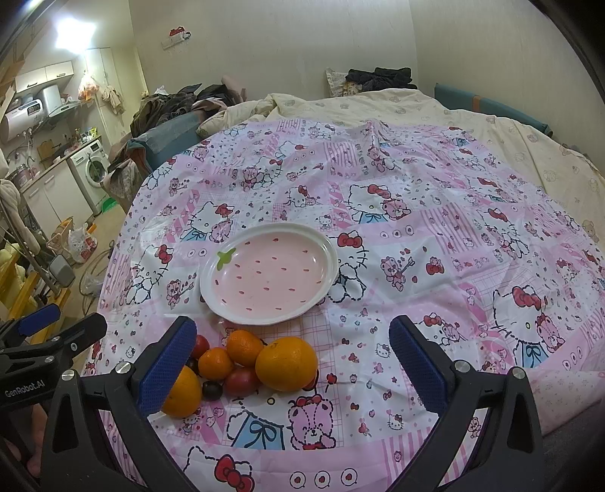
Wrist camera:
Query: Determine the distance from the spot at (396,181) to the spot at (262,135). Measure in metres.
Result: 0.483 meters
Query: what is distance between the spot at (391,313) and the spot at (293,53)
Measure in metres.
Result: 1.695 meters
Query: In three-dimensional space, how far apart are the spot at (180,145) and the spot at (172,277)? Measure in metres.
Result: 0.525 meters
Query: Estimate the camera's range to the spot at (391,313). Measure in metres.
Result: 0.266 meters
